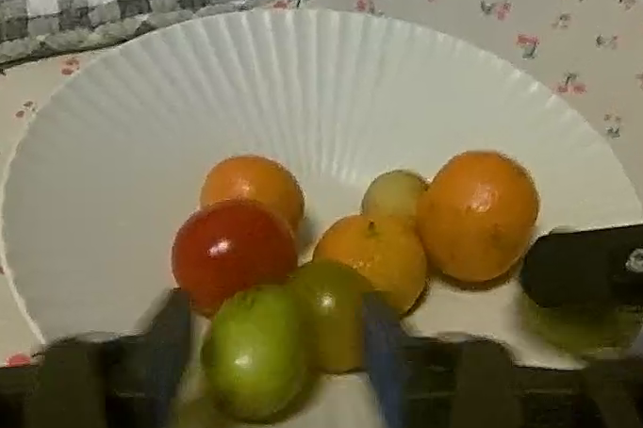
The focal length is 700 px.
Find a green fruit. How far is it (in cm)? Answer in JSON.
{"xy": [325, 288], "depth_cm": 18.8}
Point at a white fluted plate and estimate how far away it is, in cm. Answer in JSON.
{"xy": [336, 96], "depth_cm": 28.8}
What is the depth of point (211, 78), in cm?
28.2
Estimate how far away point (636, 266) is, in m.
0.13
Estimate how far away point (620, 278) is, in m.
0.13
